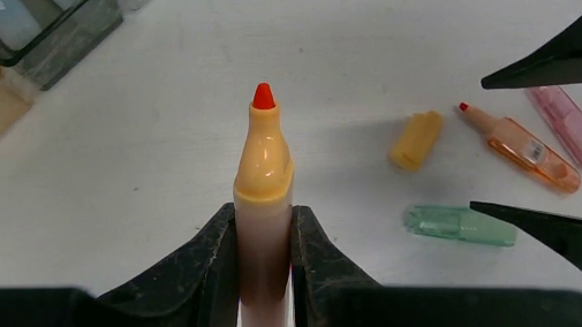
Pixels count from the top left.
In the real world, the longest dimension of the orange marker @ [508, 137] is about 11.5cm.
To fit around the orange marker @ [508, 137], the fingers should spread 2.6cm.
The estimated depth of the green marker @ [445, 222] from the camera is 32.5cm.
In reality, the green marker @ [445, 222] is 2.3cm wide.
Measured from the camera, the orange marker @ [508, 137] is 34.3cm away.
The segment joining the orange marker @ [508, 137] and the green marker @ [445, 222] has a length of 8.5cm.
